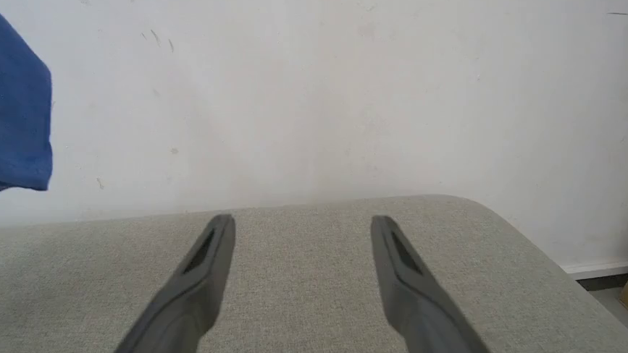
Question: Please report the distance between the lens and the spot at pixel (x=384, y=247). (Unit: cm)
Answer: Close to 9.4 cm.

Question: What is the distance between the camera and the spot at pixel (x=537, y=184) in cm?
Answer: Its depth is about 62.8 cm.

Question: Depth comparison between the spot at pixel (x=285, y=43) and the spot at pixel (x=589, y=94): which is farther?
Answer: It would be the spot at pixel (x=589, y=94).

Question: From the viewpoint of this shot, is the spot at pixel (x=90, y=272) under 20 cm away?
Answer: no

